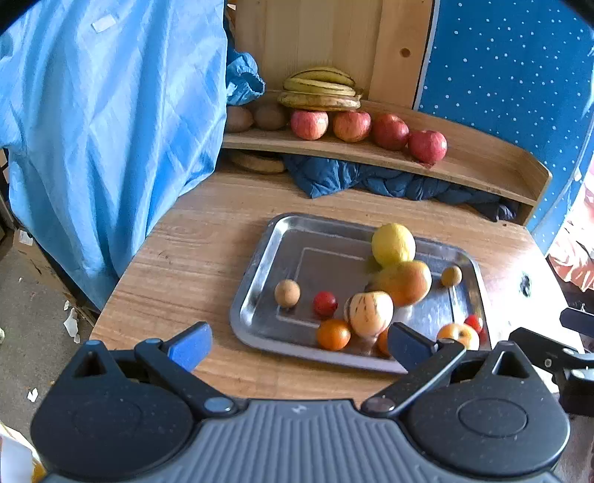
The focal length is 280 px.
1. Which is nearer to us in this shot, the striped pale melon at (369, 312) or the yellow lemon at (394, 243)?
the striped pale melon
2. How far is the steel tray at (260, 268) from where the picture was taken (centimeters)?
28.4 cm
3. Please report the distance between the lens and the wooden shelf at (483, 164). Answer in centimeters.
42.3 cm
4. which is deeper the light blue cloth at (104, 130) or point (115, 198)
point (115, 198)
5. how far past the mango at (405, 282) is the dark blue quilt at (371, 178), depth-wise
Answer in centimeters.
15.2 cm
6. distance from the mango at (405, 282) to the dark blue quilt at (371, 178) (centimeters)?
21.3 cm
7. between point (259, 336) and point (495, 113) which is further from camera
point (495, 113)
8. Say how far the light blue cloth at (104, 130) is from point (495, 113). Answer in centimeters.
63.6 cm
